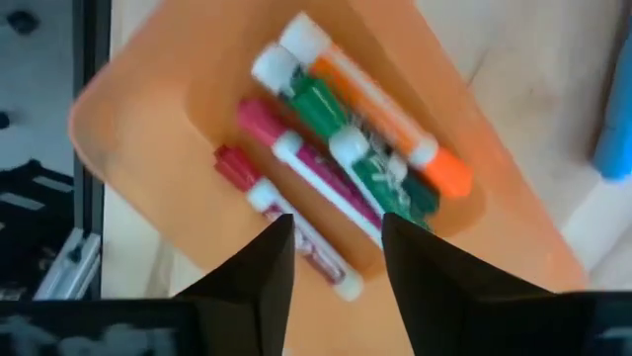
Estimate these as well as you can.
| the orange bin @ (148, 109) in-plane gripper correction | 10.4 centimetres left, then 2.8 centimetres up |
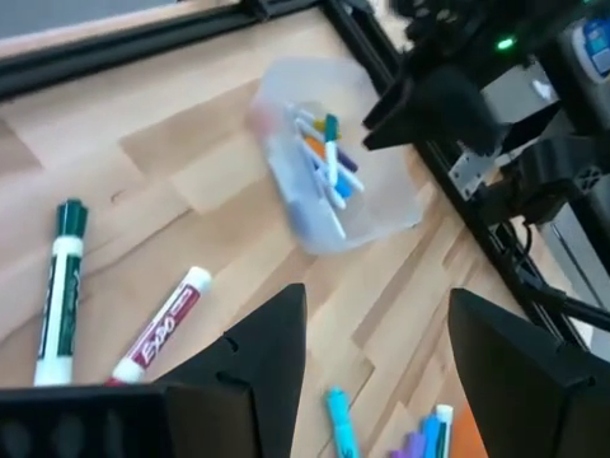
| the red-lettered marker @ (164, 327) in-plane gripper correction | 13.7 centimetres left, then 10.4 centimetres down |
